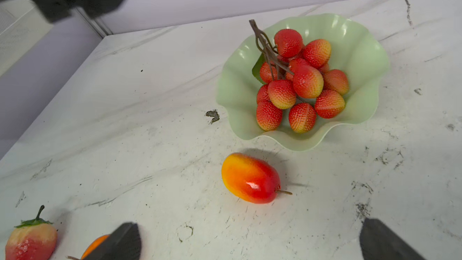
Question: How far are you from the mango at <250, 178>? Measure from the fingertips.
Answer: 17.7 cm.

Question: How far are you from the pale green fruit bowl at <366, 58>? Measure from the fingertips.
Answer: 28.2 cm.

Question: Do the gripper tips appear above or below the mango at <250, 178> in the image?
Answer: Below.

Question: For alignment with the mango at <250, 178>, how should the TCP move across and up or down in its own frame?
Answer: 0.5 cm right; 11.0 cm down.

